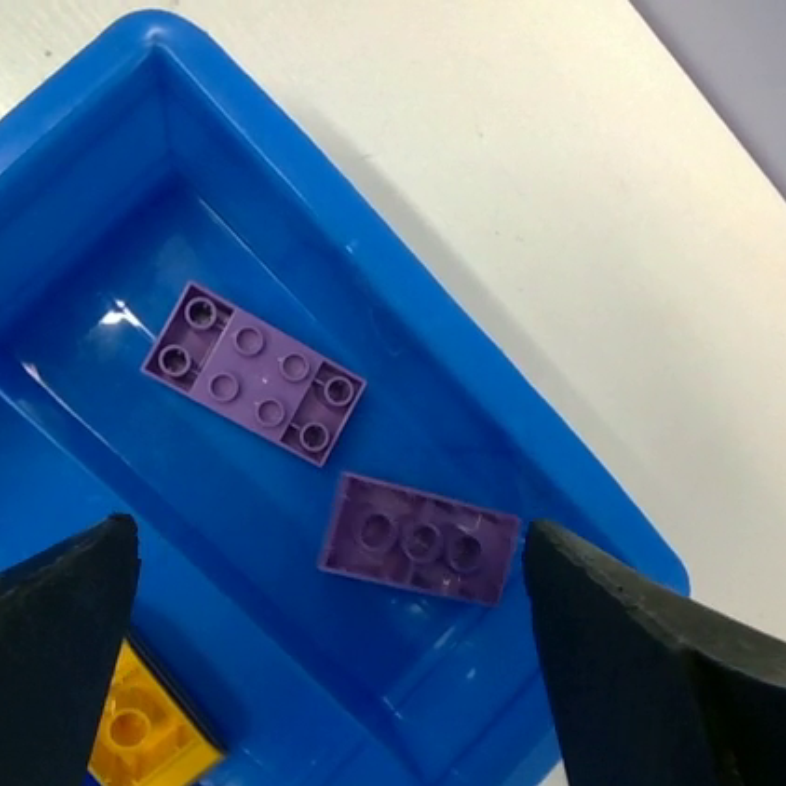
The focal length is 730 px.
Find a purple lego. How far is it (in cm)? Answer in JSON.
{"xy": [395, 535], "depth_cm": 23.4}
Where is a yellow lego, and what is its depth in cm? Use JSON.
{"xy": [149, 753], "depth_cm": 22.4}
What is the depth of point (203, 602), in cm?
24.5
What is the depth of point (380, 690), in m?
0.256
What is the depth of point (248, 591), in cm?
24.4
